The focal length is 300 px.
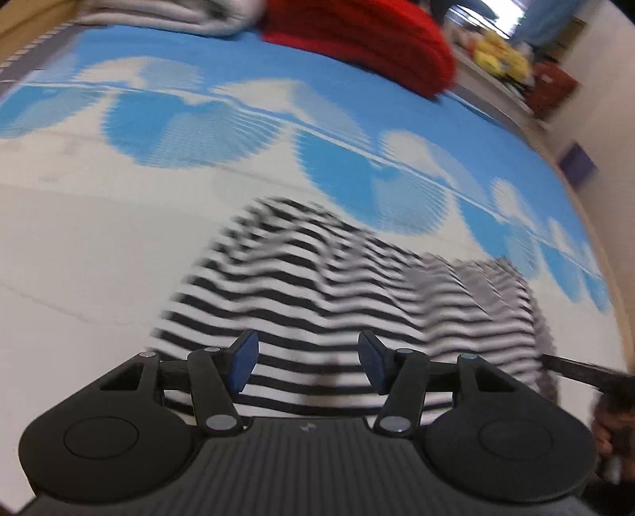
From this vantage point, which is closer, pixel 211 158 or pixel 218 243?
pixel 218 243

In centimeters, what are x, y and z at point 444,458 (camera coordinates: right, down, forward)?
(2.7, 3.9, 4.6)

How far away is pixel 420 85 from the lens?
682mm

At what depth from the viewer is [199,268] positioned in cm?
24.0

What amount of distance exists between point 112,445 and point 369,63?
33.91 inches

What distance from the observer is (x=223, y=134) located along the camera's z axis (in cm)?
33.4

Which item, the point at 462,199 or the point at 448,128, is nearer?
the point at 462,199

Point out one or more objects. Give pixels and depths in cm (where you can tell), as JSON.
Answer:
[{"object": "striped garment", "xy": [317, 286]}, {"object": "bedcover", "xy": [99, 222], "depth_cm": 22.3}]

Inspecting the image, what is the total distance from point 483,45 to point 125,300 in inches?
66.89

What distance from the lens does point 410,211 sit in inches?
15.31

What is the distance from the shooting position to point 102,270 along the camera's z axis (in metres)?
0.205

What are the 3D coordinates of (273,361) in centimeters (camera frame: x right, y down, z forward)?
(-3.0, 7.3, 21.8)

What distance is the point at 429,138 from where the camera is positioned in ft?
1.832

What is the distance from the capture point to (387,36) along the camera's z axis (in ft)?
1.816

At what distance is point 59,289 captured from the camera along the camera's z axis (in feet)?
0.595

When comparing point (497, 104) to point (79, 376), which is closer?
point (79, 376)

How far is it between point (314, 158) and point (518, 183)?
0.660 metres

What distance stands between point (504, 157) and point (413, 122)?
0.391 metres
